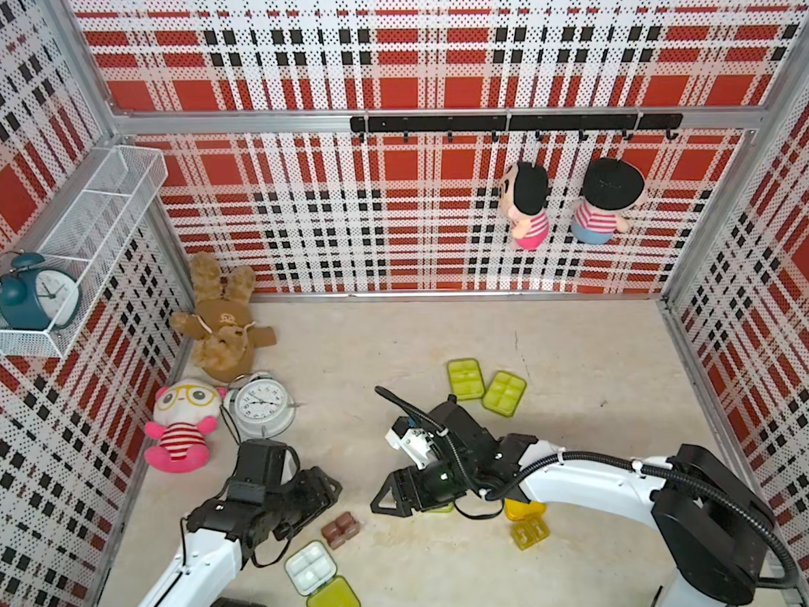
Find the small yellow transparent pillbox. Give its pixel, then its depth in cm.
(526, 534), 85.1 cm
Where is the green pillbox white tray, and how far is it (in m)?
(502, 396), 1.033 m
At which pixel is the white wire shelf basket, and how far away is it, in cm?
(82, 244), 78.9 cm
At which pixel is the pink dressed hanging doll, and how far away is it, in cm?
(525, 191), 99.0 cm
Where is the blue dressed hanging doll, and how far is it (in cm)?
(610, 186), 93.9 cm
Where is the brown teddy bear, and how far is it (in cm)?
(222, 326), 104.3 cm
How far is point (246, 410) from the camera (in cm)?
99.0
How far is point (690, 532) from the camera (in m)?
0.447
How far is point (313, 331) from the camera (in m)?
1.161
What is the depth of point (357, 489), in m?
0.910
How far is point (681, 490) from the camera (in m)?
0.503
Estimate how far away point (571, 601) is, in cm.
81.0
